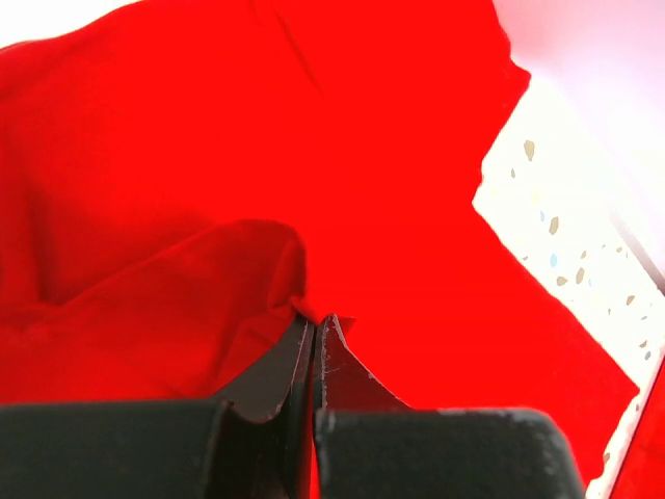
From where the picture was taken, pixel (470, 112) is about 299mm away.
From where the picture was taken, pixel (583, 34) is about 292mm away.
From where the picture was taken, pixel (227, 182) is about 216mm away.
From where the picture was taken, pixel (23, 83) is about 171mm away.
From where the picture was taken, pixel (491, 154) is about 319mm away.
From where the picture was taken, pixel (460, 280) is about 313mm away.
